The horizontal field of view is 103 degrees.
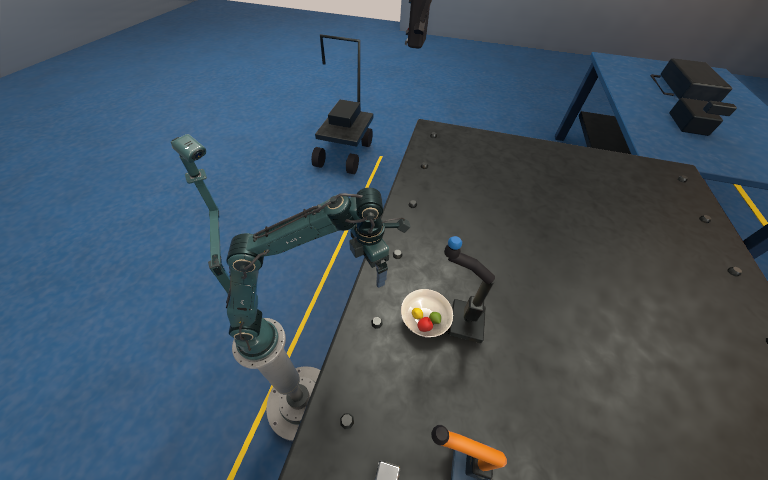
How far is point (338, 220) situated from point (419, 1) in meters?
1.826

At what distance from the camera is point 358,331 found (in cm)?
112.7

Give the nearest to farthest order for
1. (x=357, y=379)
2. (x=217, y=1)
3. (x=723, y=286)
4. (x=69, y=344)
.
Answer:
(x=357, y=379) → (x=723, y=286) → (x=69, y=344) → (x=217, y=1)

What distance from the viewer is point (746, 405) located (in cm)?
101.1

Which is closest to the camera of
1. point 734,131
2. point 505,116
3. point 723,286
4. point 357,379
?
point 357,379

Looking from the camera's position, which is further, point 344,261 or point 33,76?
point 33,76

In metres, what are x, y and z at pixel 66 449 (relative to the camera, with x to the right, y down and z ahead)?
(-1.654, 1.091, 1.610)

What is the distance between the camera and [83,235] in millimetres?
2515

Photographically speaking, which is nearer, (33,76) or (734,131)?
(734,131)

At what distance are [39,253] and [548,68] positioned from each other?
664.9 centimetres

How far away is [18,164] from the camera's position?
3054 mm

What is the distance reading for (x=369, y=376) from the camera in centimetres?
102.8

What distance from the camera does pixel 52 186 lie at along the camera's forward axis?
2870mm

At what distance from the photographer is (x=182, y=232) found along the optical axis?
101.23 inches

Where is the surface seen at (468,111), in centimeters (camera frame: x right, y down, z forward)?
(110.6, -168.3, 404.9)

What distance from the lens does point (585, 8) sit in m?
5.056

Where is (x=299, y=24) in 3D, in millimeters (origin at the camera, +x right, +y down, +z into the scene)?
(-1646, -4197, 6022)

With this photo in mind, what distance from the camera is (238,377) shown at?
73.38 inches

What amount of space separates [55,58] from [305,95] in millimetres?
3984

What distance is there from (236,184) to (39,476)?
7.396ft

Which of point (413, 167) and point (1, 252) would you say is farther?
point (1, 252)

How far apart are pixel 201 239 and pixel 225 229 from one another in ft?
0.637

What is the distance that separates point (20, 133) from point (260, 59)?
303.5 cm
